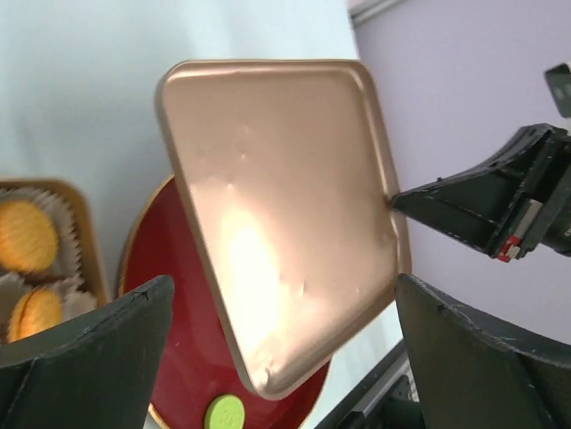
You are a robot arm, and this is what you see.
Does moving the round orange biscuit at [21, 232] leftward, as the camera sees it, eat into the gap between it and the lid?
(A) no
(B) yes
(A)
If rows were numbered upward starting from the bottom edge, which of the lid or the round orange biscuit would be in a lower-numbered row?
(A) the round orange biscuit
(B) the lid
(A)
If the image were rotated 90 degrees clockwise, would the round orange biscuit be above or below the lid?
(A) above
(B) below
(A)
